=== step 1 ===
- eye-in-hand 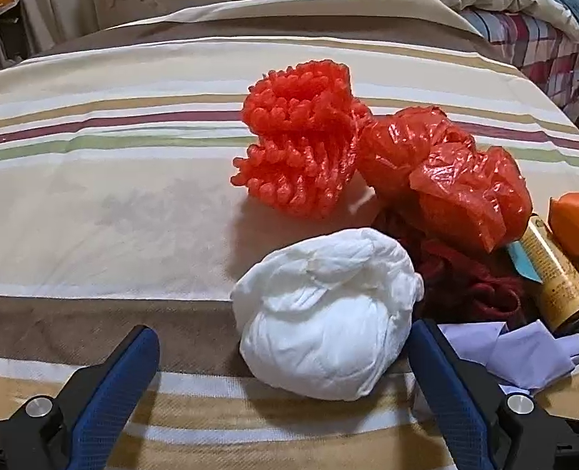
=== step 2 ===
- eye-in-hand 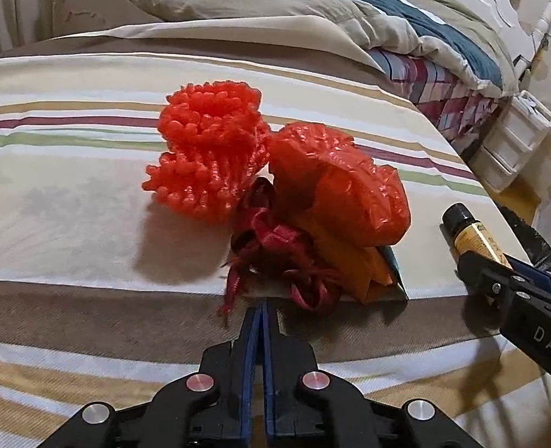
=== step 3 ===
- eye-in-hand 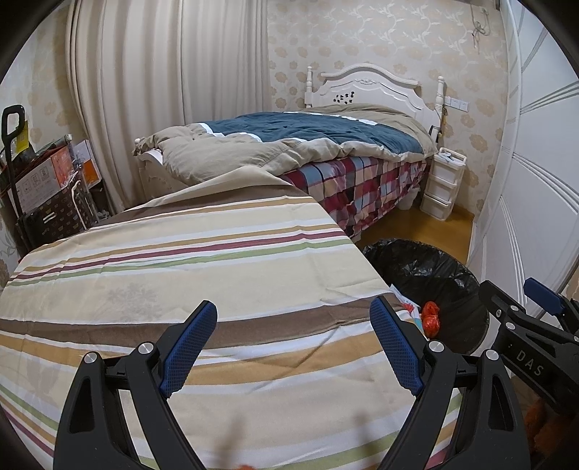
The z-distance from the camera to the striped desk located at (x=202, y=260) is 10.5 inches.
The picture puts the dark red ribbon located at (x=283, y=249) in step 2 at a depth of 5.2 inches.
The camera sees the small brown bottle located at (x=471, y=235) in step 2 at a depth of 7.0 inches.
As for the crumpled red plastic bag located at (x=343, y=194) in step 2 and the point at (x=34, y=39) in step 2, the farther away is the point at (x=34, y=39) in step 2.
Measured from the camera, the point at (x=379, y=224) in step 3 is 58.8 inches away.
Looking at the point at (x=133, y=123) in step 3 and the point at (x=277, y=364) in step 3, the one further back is the point at (x=133, y=123) in step 3.
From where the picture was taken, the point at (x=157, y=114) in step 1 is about 8.3 inches away.
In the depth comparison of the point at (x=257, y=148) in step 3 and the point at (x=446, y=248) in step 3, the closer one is the point at (x=257, y=148) in step 3.
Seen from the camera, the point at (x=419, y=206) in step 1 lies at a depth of 4.8 inches.
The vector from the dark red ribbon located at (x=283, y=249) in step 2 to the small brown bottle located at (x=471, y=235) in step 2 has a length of 4.9 inches.
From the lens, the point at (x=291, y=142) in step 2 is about 5.3 inches away.
